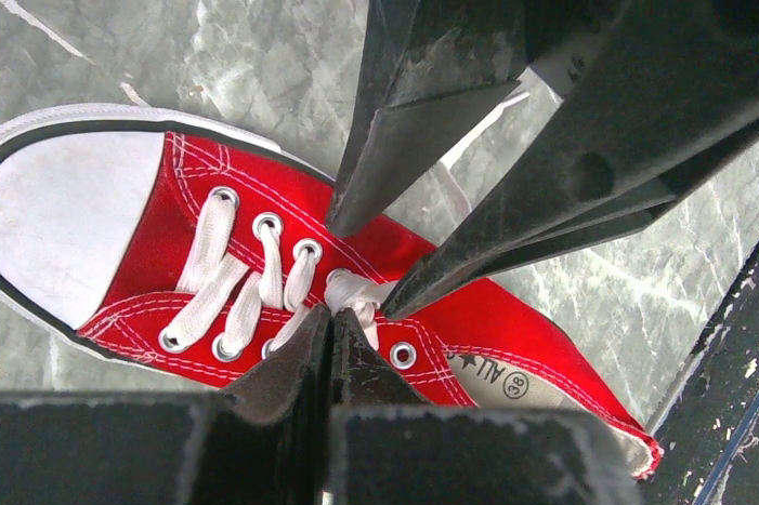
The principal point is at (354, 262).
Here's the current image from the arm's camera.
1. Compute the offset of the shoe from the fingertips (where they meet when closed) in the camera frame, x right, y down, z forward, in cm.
(-5.9, -3.1, -1.0)
